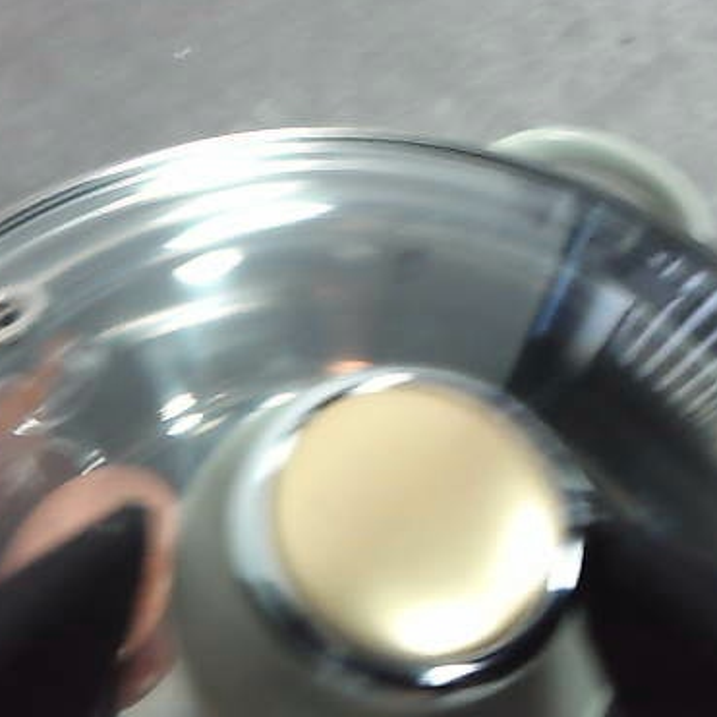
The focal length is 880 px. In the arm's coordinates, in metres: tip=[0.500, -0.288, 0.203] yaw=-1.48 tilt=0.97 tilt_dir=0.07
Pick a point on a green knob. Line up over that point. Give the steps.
Green knob: at (422, 528)
Going straight down, the gripper lands at: (355, 524)
Offset right in the picture ≈ 0.009 m
Offset up in the picture ≈ -0.008 m
Picture right, in the arm's axes = (cos(yaw), sin(yaw)) = (cos(-1.48), sin(-1.48)) = (0.091, -0.996)
Picture up, in the arm's axes = (-sin(yaw), cos(yaw)) = (0.996, 0.091)
Move = offset right × picture right + offset up × picture up = 0.009 × (0.091, -0.996) + (-0.008) × (0.996, 0.091) = (-0.007, -0.010) m
Target = tip + move = (0.500, -0.288) + (-0.007, -0.010) = (0.493, -0.298) m
Distance to move = √((-0.007)² + (-0.010)²) = 0.012 m
Lined up to begin with (within 0.02 m)? 0.012 < 0.02, so yes
